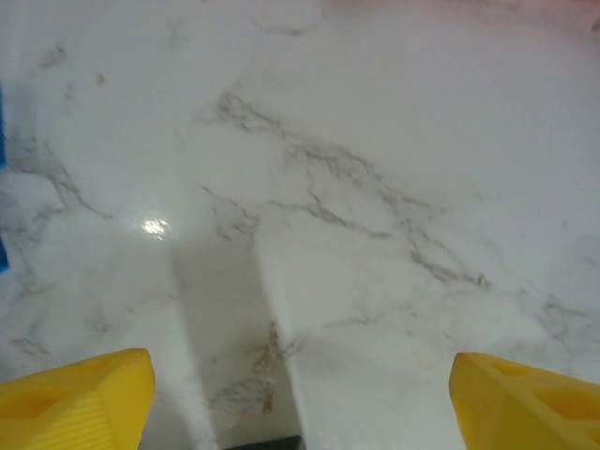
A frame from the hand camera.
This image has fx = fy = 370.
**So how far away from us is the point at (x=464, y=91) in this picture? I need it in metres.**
0.138 m

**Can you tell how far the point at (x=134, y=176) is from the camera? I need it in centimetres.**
15.2 cm

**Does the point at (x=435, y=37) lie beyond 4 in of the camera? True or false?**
true

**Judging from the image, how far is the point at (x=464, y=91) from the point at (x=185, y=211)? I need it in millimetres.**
117 mm

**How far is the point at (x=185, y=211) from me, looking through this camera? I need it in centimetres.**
14.8 cm

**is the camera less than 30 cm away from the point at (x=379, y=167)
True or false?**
true

